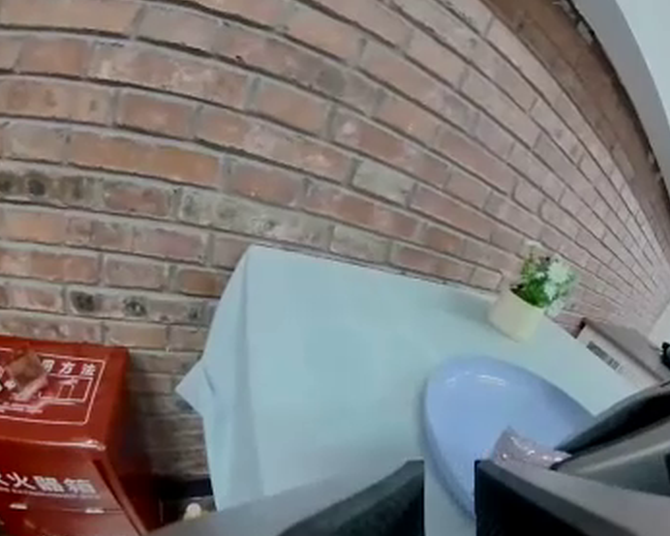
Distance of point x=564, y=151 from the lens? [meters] 0.56 meters
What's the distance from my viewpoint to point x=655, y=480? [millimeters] 49 millimeters
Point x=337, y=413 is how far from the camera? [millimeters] 221 millimeters
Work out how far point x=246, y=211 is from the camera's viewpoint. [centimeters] 48 centimeters
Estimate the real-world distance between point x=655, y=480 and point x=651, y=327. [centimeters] 292 centimeters
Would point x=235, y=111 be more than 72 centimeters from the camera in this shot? No
